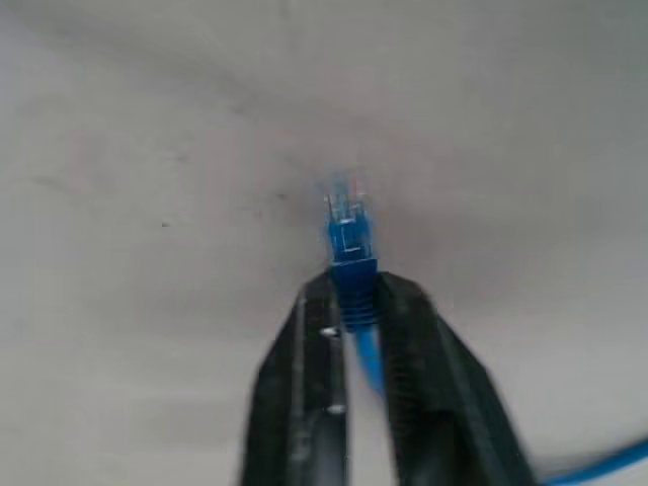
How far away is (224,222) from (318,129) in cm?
3.2

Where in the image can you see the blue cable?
(351, 238)

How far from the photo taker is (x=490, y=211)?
0.105 meters

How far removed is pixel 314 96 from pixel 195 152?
3.0 cm

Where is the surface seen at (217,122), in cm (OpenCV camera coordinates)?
(-2.3, -2.7, 8.9)

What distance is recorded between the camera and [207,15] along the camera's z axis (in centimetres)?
7.9

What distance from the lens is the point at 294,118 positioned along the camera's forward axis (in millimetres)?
90

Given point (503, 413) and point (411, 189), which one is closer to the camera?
point (503, 413)

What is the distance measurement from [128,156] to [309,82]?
0.144ft

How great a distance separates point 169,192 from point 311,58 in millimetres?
45

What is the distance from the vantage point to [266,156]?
93 millimetres

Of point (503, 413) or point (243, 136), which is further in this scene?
point (243, 136)

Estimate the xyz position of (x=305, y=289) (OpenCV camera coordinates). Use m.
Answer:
(-0.003, 0.009, 0.083)

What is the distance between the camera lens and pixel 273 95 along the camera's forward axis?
0.087 metres

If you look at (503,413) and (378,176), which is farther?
(378,176)

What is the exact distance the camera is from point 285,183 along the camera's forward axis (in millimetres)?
96

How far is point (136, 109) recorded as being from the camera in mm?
86

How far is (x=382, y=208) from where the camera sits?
0.330ft
